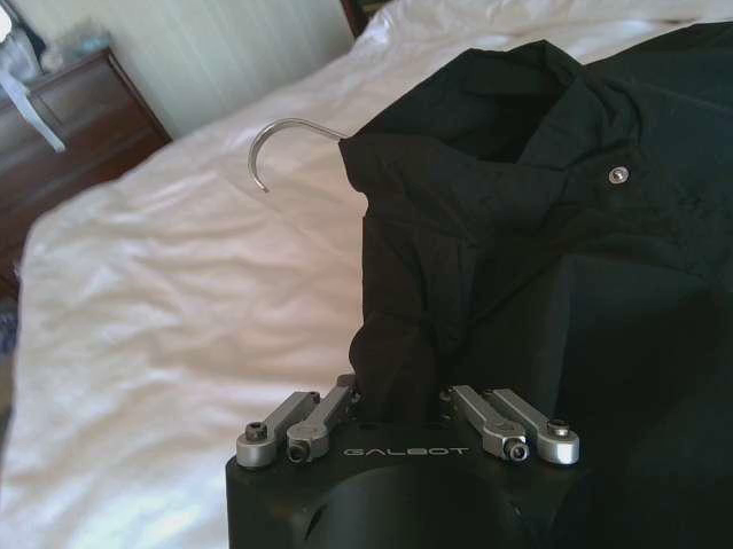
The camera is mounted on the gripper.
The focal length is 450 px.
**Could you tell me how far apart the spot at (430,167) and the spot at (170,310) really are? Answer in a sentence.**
Measured in 3D, the distance from the spot at (430,167) to the spot at (170,310) is 43.7 centimetres.

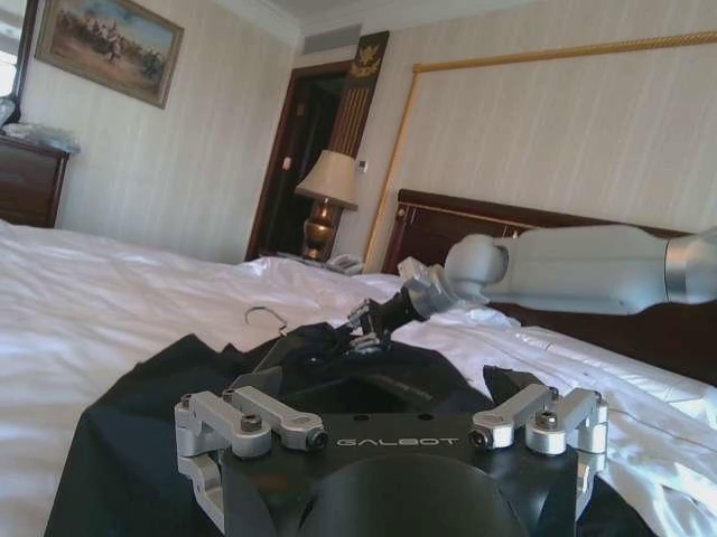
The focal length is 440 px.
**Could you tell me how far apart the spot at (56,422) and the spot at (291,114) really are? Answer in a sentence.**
Measured in 3D, the distance from the spot at (56,422) to the spot at (291,114) is 385.7 centimetres.

